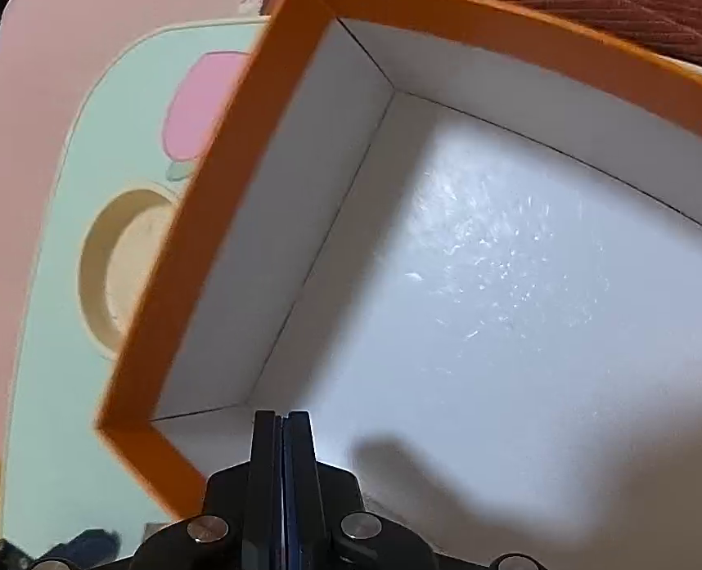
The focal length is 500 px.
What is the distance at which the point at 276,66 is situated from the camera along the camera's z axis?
0.389ft

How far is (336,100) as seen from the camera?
0.14 metres

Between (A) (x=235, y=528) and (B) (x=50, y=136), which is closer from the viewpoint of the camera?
(A) (x=235, y=528)

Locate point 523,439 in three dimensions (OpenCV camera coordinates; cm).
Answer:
(5.1, 4.3, 13.4)

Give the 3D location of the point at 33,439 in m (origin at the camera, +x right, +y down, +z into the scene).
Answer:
(-0.171, 0.085, 0.225)

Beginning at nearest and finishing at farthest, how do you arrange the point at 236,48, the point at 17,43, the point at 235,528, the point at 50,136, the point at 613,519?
the point at 235,528 → the point at 613,519 → the point at 236,48 → the point at 50,136 → the point at 17,43

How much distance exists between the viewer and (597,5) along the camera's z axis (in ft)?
0.43

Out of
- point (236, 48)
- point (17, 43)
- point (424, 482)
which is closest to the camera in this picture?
point (424, 482)

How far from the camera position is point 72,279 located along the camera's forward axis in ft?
0.72

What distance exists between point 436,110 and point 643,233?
7.4 cm

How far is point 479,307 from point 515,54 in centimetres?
7.2

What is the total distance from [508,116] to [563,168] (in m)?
0.02

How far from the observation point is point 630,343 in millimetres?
125

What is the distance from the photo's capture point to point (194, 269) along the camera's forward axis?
0.431ft

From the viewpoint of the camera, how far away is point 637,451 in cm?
12.1

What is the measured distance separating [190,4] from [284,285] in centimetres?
47.5

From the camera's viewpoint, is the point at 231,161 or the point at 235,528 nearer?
the point at 235,528

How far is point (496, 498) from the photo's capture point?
0.444 feet

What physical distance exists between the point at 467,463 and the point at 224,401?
8.2 cm

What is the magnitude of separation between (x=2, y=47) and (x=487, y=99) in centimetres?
94.6

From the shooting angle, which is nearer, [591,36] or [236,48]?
[591,36]

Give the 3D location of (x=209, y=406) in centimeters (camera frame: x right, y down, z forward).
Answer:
(-4.6, 4.0, 15.8)

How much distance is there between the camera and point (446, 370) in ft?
0.48
